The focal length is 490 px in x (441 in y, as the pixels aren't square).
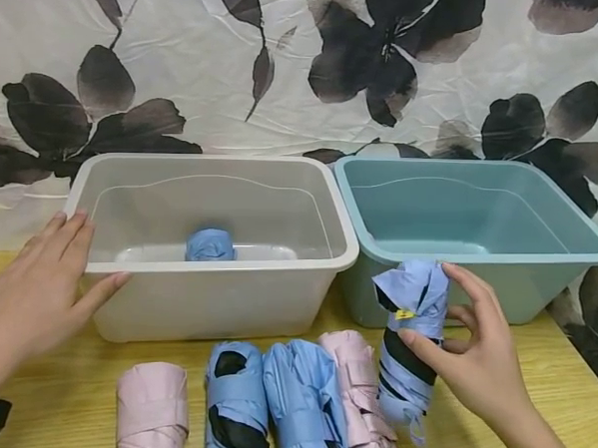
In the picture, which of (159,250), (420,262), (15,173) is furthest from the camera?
(159,250)

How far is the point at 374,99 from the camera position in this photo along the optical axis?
635mm

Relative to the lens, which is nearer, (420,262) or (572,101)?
(420,262)

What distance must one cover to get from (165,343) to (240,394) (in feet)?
0.478

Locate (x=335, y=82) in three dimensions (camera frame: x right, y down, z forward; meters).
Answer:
(0.046, -0.204, 0.615)

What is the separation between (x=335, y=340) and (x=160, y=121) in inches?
14.51

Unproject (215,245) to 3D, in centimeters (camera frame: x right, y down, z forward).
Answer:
(-11.5, 3.3, 66.8)

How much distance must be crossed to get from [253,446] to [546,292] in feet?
1.497

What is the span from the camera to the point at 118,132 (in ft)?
2.002

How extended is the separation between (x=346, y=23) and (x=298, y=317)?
0.400 m

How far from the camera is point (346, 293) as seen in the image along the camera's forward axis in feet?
2.250

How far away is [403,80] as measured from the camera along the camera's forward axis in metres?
0.614

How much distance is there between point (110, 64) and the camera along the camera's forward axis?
1.768ft

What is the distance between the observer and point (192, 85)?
1.873 ft

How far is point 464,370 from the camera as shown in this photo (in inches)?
17.54

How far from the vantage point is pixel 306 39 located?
21.99 inches

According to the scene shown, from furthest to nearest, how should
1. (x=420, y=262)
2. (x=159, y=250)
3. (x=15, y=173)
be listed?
1. (x=159, y=250)
2. (x=15, y=173)
3. (x=420, y=262)

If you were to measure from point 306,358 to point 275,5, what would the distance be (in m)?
0.437

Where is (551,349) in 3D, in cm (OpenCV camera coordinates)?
(34.3, 18.8, 68.9)

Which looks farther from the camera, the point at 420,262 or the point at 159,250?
the point at 159,250

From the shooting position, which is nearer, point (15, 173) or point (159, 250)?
point (15, 173)

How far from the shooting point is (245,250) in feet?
2.485

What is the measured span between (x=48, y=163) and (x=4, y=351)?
12.61 inches
